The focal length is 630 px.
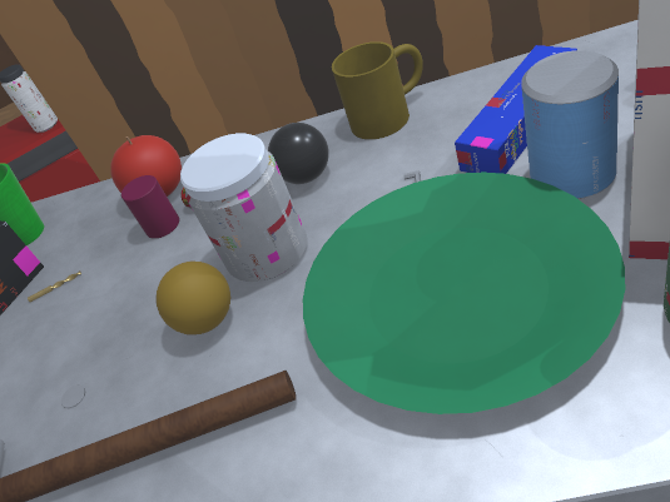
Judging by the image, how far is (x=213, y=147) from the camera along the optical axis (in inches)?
22.74

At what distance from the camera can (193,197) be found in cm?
55.0

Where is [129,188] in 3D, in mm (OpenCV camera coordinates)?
(-226, -69, 688)

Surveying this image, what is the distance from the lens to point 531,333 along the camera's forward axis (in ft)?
1.586

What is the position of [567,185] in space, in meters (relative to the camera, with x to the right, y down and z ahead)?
(0.202, -0.057, 0.560)

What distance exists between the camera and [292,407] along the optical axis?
502mm

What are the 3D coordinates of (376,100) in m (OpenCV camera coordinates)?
(0.044, -0.164, 0.690)

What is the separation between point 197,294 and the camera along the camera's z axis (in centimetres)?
54.2

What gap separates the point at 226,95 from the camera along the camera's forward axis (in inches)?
41.72

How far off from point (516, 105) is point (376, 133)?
159mm

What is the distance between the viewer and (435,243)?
0.578 m

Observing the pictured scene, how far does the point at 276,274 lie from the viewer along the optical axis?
602mm

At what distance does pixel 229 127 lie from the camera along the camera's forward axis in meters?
1.101
